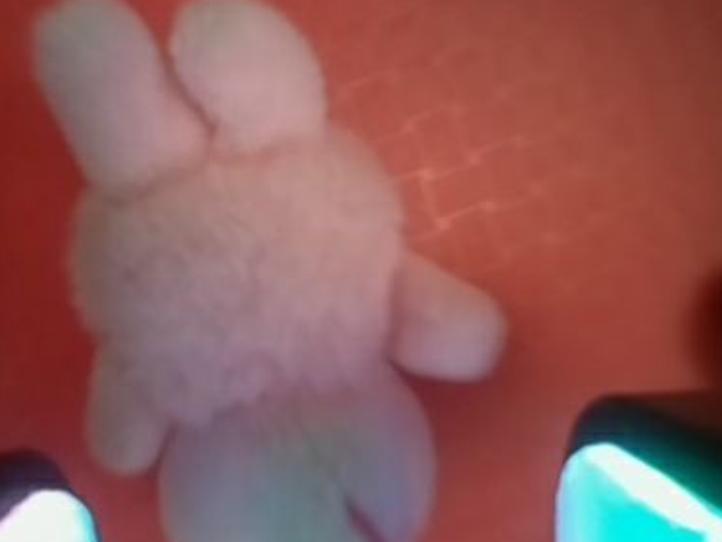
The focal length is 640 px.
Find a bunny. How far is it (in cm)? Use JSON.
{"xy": [254, 298], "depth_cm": 6.9}
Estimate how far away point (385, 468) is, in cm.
6.8
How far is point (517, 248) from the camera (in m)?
0.101
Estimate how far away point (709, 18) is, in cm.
10.2
